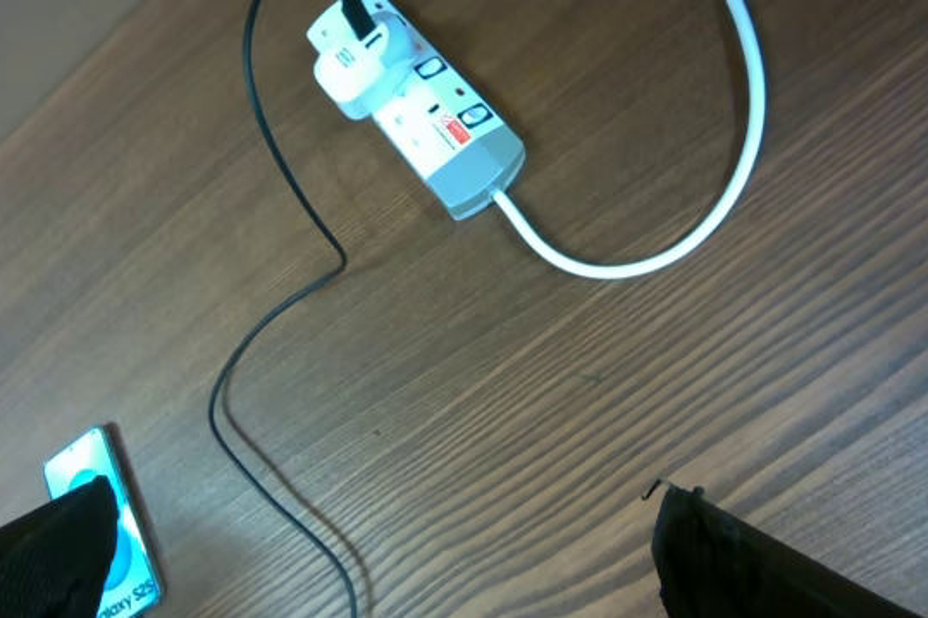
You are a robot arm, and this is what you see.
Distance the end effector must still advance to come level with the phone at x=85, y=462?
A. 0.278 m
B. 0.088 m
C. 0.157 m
A

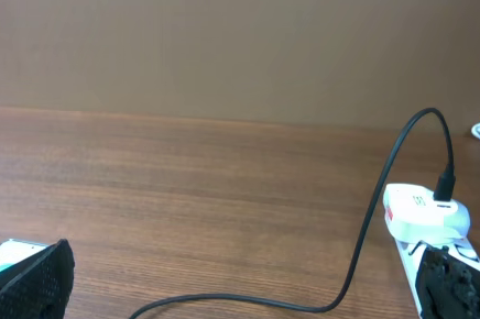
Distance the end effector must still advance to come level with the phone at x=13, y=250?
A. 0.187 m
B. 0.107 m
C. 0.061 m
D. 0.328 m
A

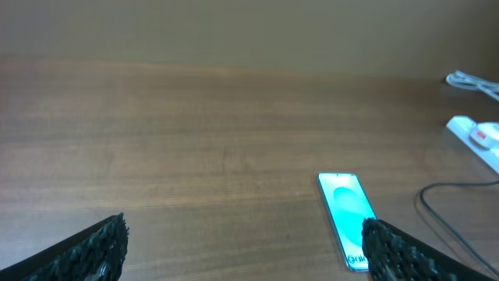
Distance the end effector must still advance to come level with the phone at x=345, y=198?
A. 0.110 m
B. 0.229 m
B

